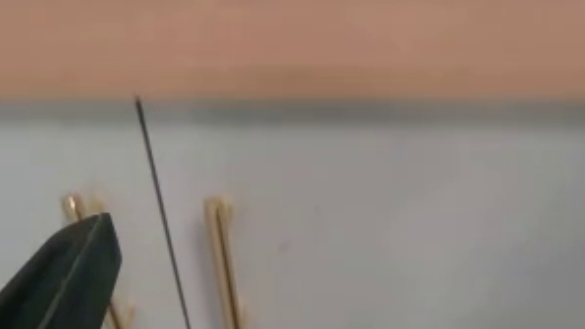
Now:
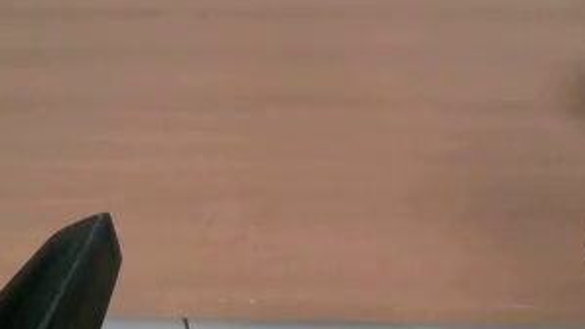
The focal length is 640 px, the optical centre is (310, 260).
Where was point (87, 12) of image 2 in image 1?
out of view
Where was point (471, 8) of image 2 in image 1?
out of view
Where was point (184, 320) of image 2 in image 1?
[137, 103]
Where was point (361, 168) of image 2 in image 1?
out of view
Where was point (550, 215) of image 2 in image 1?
out of view
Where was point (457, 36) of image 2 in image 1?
out of view
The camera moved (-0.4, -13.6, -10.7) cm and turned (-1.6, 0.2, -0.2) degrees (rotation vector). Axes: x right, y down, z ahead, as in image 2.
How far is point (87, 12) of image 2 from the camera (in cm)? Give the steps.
Match in image 1: out of view, so can't triangulate
Depth ≈ 79.4 cm
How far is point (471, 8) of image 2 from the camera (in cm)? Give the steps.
Match in image 1: out of view, so can't triangulate
Depth ≈ 79.4 cm
